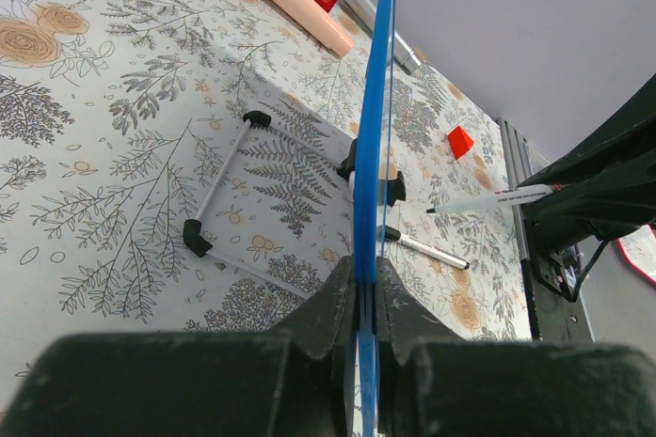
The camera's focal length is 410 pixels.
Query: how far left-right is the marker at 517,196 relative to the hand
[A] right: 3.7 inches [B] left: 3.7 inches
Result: [A] right: 3.7 inches
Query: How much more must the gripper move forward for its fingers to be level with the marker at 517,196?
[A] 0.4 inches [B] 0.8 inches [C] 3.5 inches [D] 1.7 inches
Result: [C] 3.5 inches
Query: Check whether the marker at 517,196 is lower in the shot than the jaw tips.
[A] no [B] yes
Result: [A] no
